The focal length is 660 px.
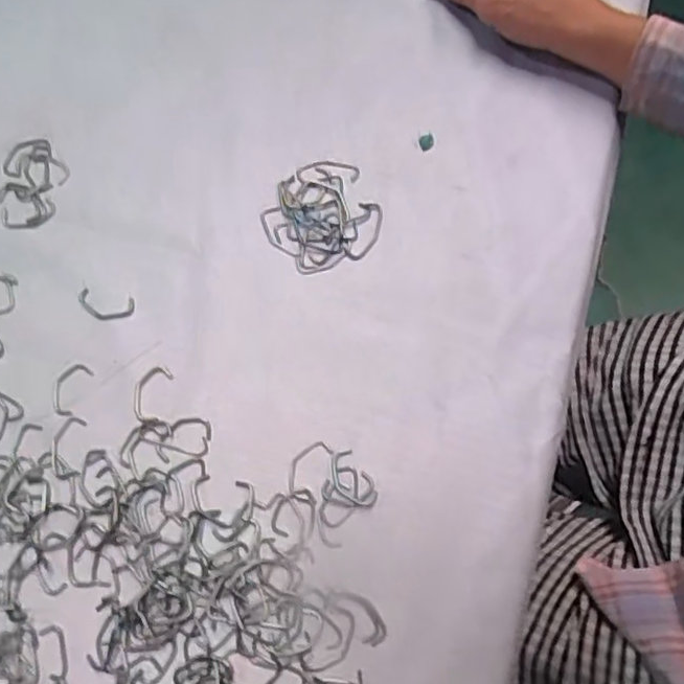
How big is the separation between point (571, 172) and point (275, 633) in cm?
34.3

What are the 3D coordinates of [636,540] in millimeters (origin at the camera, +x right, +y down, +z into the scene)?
(204, 137, 464)

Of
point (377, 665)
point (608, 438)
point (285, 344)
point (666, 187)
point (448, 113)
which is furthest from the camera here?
point (666, 187)

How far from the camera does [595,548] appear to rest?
487 millimetres

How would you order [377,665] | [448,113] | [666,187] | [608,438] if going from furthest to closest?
[666,187] > [608,438] > [448,113] > [377,665]

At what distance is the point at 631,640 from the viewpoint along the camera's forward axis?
0.416 meters

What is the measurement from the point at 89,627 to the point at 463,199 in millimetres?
343

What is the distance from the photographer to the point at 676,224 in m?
1.273

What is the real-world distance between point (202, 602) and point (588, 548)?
28.4 centimetres

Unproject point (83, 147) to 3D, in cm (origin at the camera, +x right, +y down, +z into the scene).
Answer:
(-18.0, -13.5, 45.5)

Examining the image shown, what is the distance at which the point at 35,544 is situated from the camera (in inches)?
14.88

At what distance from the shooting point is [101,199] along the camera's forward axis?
44.7 cm

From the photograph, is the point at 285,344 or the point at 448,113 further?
the point at 448,113

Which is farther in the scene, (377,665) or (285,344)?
(285,344)

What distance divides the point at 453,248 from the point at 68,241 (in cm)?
25.5

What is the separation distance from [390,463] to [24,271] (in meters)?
0.266

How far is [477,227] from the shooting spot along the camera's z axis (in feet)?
1.427

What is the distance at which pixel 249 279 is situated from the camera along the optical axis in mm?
427

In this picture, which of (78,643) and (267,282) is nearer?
(78,643)

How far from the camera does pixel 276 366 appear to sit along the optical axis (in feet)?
1.350

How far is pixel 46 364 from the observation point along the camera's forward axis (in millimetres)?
410

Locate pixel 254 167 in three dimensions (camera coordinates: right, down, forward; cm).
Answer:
(-5.9, -11.8, 44.5)

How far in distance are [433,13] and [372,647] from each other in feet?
1.400
